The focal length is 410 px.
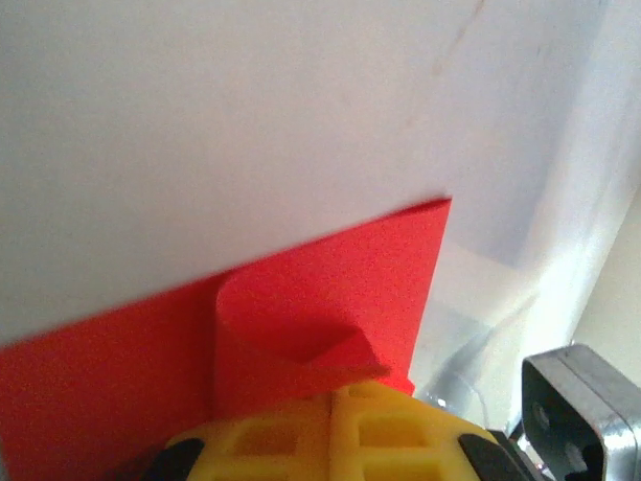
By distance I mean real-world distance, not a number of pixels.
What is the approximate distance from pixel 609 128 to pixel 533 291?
0.337 feet

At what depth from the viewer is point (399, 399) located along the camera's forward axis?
76mm

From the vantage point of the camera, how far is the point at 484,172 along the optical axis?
0.389ft

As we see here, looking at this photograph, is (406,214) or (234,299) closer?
(234,299)

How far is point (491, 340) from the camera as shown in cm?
20.5

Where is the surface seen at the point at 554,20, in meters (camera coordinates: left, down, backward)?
(-0.068, -0.063, -0.117)

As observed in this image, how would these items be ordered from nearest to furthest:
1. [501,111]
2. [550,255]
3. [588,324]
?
1. [501,111]
2. [550,255]
3. [588,324]

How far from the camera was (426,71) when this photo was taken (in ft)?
0.260

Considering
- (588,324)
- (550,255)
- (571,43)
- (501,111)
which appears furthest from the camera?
(588,324)

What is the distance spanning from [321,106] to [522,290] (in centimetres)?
19.3

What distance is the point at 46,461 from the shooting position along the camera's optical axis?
1.97 inches

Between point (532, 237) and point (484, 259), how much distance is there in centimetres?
6.0

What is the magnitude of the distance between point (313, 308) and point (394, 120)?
0.126 feet

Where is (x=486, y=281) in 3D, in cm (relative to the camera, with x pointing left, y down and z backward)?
(-6.6, 1.6, -16.1)

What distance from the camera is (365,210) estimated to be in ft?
0.266

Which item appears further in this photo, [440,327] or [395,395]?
[440,327]

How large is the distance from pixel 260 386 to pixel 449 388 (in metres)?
0.136

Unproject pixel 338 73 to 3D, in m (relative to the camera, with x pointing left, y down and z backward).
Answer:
(-0.003, -0.026, -0.063)

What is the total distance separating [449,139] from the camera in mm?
96

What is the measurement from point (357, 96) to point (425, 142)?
27 mm

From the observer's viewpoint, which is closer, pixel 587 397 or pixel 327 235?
pixel 327 235

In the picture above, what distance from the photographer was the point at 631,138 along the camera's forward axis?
31.5cm

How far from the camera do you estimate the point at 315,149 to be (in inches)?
2.56
